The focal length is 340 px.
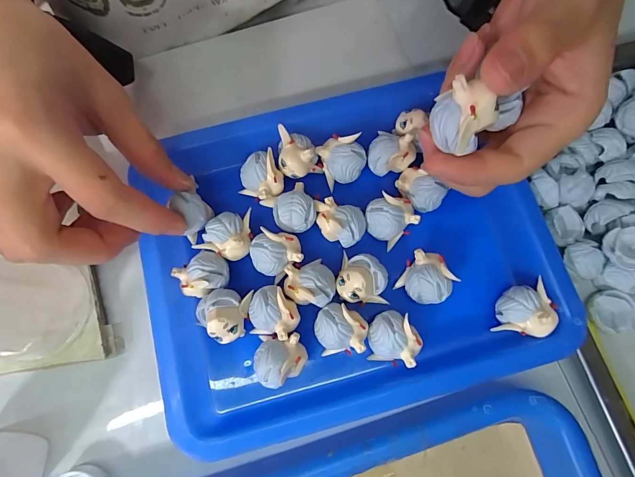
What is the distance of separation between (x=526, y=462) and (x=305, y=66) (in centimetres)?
27.8

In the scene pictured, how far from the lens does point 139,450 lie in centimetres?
18.4

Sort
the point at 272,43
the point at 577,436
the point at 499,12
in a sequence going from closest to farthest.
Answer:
the point at 577,436, the point at 499,12, the point at 272,43

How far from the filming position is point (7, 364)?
18.6 cm

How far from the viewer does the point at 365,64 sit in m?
0.26

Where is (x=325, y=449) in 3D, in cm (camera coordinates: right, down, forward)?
(0.4, 10.1, 16.2)

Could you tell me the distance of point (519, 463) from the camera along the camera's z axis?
0.583ft

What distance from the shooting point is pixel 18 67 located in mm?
132

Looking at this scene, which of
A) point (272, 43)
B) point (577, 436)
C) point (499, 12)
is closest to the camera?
point (577, 436)

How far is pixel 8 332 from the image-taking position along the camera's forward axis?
0.511 feet

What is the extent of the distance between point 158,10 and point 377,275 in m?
0.21

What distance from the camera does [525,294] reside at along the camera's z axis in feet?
0.59

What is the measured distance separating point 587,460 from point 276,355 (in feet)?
0.51

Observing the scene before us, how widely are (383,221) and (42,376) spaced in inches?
8.44

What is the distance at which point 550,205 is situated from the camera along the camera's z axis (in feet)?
0.67

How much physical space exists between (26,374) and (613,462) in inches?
12.64

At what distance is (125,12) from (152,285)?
16.6 centimetres

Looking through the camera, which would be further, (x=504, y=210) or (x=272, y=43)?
(x=272, y=43)

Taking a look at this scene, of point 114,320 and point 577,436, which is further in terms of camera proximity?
point 114,320

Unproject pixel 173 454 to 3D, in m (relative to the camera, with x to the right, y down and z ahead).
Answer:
(-0.078, 0.118, 0.183)

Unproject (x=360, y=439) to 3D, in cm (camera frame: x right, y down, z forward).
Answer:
(2.1, 9.7, 16.3)

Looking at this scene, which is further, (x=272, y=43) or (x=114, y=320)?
(x=272, y=43)

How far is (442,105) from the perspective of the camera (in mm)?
137
